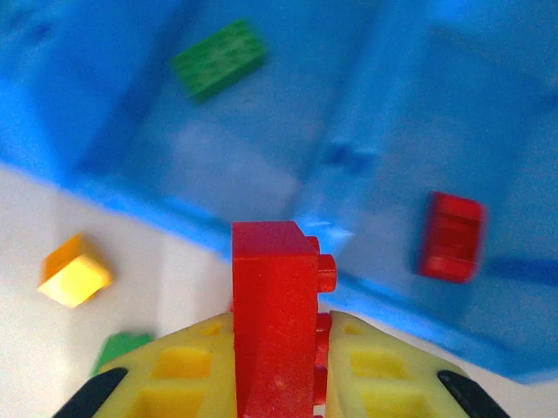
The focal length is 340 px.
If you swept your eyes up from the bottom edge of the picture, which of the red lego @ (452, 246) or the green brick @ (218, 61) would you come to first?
the red lego
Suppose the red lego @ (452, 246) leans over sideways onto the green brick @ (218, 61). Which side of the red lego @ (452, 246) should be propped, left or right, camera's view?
left
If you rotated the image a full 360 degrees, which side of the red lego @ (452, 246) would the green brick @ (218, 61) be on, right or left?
left
